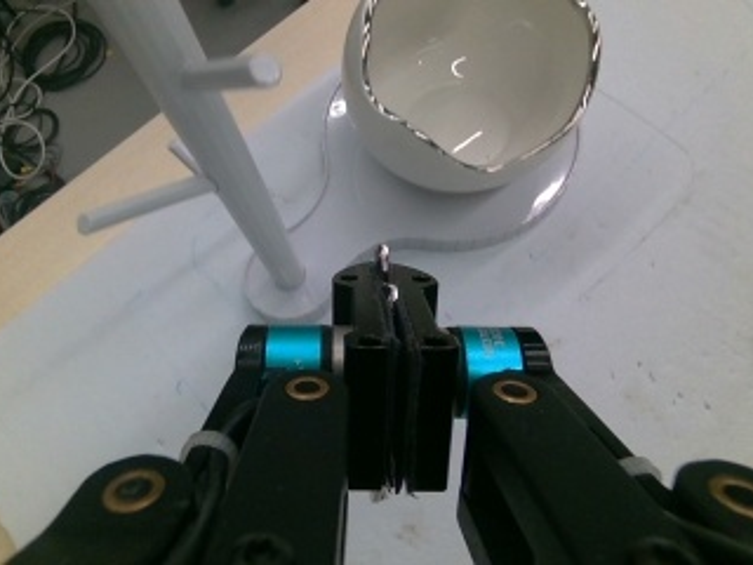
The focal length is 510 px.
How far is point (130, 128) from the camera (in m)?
1.244
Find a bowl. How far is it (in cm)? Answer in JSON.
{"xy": [469, 71], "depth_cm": 32.6}
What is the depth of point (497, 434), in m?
0.065
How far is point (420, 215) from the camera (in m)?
0.319
